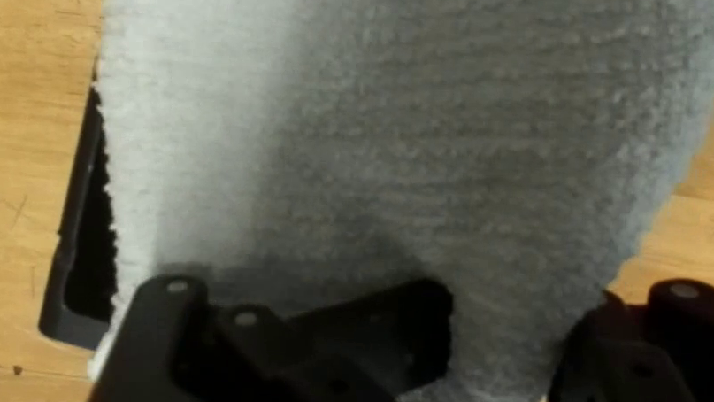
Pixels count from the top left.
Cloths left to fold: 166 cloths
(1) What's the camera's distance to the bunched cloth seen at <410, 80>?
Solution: approximately 0.130 m
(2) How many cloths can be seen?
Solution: One cloth
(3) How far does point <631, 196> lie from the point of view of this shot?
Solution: approximately 0.121 m
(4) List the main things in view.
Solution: Pale cloth, black gripper parts, dark rimmed object, wooden surface
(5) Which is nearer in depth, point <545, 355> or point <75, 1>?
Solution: point <545, 355>
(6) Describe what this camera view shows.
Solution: A pale, textured cloth fills most of the view, partly in shadow. Black gripper parts reach in from the bottom edge, and a dark object with a raised rim is partly hidden under the left side of the cloth. Everything is above a light wooden surface.
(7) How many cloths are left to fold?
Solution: 166 cloths
